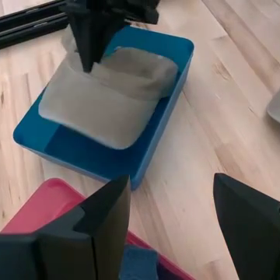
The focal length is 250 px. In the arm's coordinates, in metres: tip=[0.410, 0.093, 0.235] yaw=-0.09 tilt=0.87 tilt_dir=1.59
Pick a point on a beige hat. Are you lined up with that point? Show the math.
Beige hat: at (106, 96)
Spot straight below the gripper: (184, 250)
Offset right in the picture: about -0.083 m
Offset up in the picture: about 0.167 m
Picture right, in the arm's axes = (cos(yaw), sin(yaw)) = (cos(-0.09), sin(-0.09)) = (0.996, -0.090)
Picture up, in the arm's axes = (-sin(yaw), cos(yaw)) = (0.090, 0.996)
Move = offset right * picture right + offset up * picture up = -0.083 * (0.996, -0.090) + 0.167 * (0.090, 0.996) = (-0.068, 0.174) m
New position = tip + move = (0.410, 0.093) + (-0.068, 0.174) = (0.342, 0.267) m
Distance to move = sqrt((-0.068)^2 + 0.174^2) = 0.187 m
Lined up (within 0.02 m)? 0.187 >= 0.02, so no
